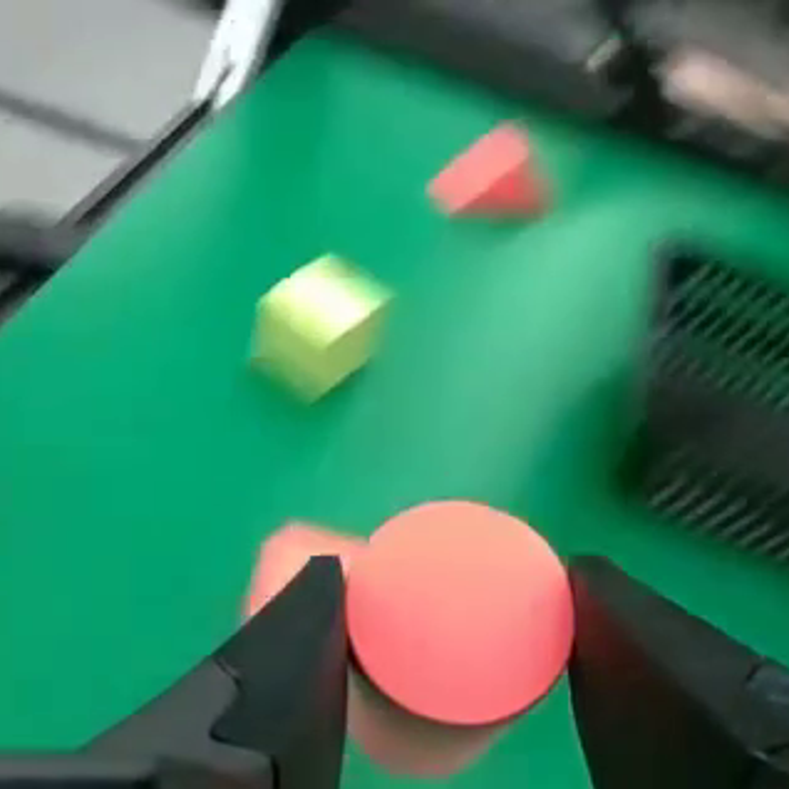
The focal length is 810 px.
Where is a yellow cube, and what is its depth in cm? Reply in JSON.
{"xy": [316, 326], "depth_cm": 26.5}
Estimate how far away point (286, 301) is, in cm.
26.8
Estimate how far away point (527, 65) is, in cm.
50.2
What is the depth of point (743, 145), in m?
0.479
